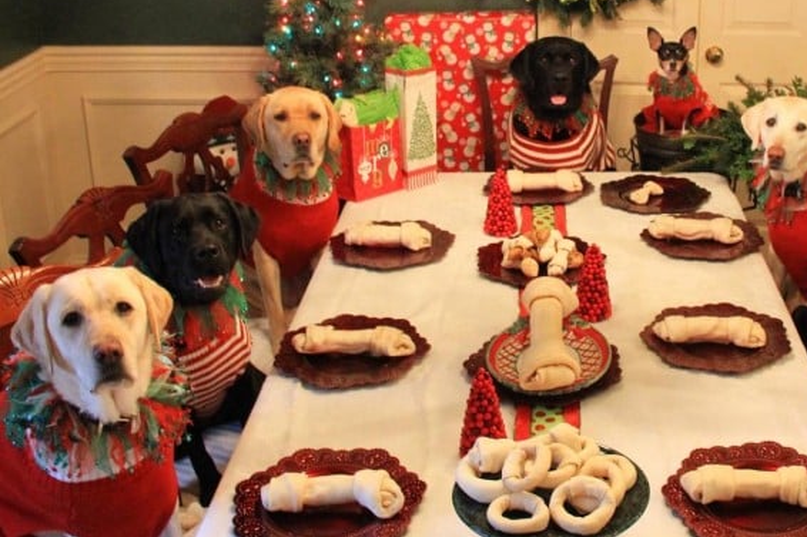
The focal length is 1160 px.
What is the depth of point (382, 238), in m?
2.893
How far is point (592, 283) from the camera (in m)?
2.514
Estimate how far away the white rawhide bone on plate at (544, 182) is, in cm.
328.3
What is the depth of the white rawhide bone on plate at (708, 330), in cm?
235.5
